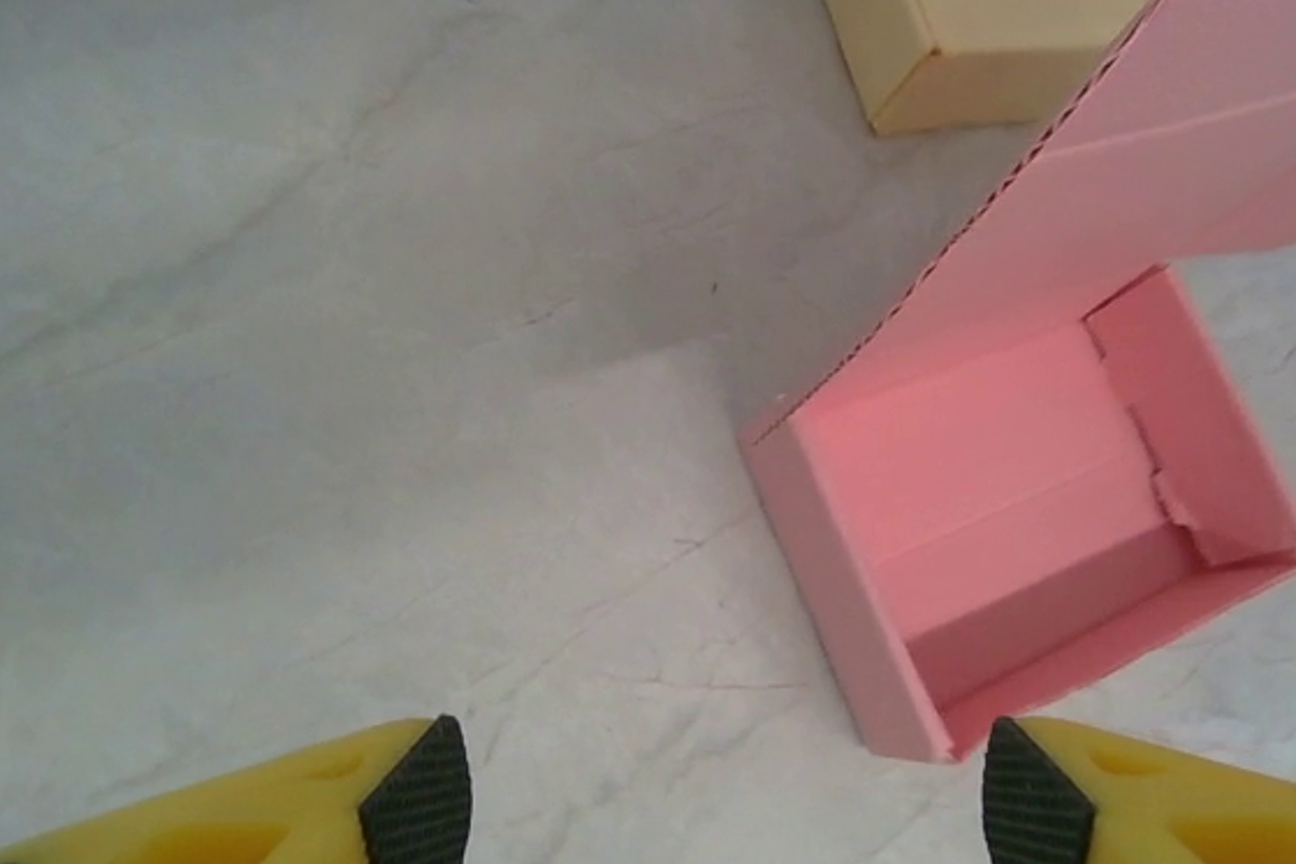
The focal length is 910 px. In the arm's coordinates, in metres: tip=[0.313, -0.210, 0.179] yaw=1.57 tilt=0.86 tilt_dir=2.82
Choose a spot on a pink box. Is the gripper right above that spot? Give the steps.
Pink box: at (1032, 536)
Going straight down, the gripper lands at: (510, 757)
Error right in the picture ≈ 0.164 m
Error up in the picture ≈ 0.067 m
Picture right, in the arm's axes = (cos(yaw), sin(yaw)) = (cos(1.57), sin(1.57)) = (0.001, 1.000)
Picture up, in the arm's axes = (-sin(yaw), cos(yaw)) = (-1.000, 0.001)
Move = error right * picture right + error up * picture up = 0.164 * (0.001, 1.000) + 0.067 * (-1.000, 0.001) = (-0.067, 0.164) m
Goal = tip + move = (0.313, -0.210) + (-0.067, 0.164) = (0.246, -0.046) m
Distance to move = sqrt((-0.067)^2 + 0.164^2) = 0.177 m
Lined up (within 0.02 m)? 0.177 >= 0.02, so no
